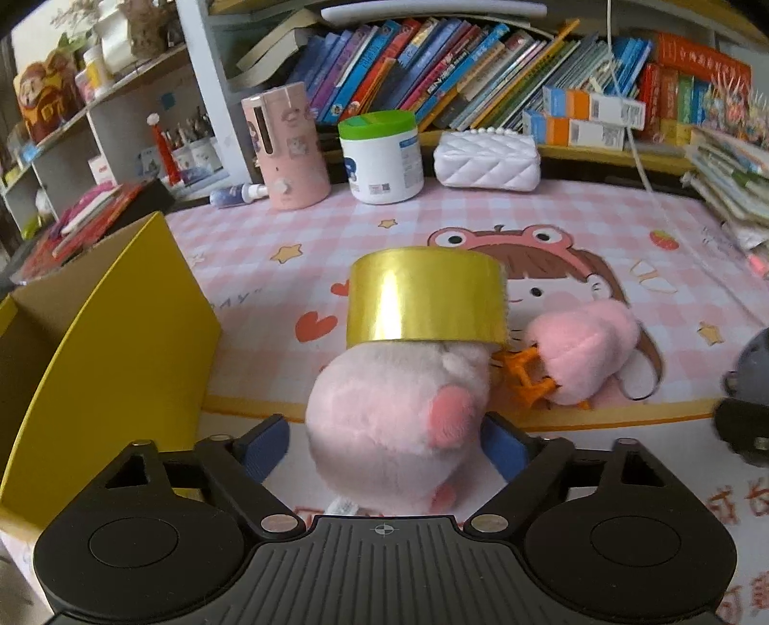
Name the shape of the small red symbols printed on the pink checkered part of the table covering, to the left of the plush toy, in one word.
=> Heart
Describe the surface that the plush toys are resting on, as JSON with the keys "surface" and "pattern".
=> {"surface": "covered desk or table", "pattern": "pink and white checks with cartoon drawings, and a plain white area in front"}
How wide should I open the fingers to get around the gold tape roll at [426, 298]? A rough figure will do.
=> Around 4 cm across.
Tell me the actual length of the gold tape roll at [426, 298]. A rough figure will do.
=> Approximately 8 cm.
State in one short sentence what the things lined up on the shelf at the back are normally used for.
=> Books are used for reading.
